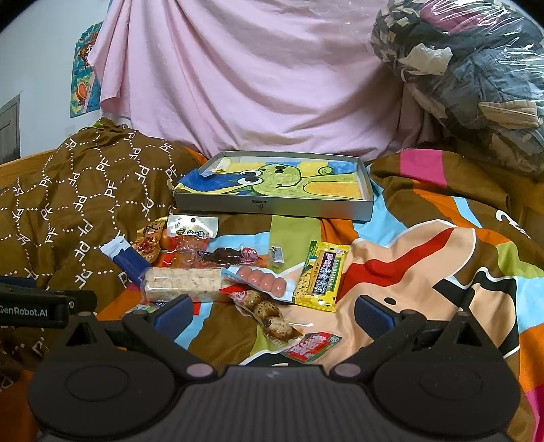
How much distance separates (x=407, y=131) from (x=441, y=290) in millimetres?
505

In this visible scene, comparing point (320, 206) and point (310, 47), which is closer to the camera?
point (320, 206)

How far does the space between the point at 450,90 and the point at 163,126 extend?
68.4cm

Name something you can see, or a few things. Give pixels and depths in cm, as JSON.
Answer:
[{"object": "yellow bar", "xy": [321, 277], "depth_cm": 31.4}, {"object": "blue pack", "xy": [128, 260], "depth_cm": 31.9}, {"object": "dark meat stick", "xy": [224, 257], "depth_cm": 33.6}, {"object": "rice cake bar", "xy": [184, 282], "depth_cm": 28.3}, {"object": "small red packet", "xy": [311, 347], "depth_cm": 22.7}, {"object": "colourful sheet", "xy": [425, 245], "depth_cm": 29.3}]

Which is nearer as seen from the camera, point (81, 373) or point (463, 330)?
point (81, 373)

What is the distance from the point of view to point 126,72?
53.5cm

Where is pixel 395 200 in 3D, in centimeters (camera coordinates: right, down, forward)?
(21.3, -6.4, 40.5)

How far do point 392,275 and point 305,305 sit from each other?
4.58 inches

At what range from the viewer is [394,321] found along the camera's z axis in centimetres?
8.8

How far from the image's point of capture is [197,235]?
374 mm

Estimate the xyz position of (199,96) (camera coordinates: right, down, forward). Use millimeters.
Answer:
(-196, -368, 567)

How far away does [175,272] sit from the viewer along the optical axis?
0.289m

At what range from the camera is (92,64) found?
17.54 inches

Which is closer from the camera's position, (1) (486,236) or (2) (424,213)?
(1) (486,236)

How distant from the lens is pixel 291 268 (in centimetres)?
34.7

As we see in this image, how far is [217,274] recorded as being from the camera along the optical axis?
1.013ft

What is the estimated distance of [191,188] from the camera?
1.567ft

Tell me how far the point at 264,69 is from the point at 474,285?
639 mm
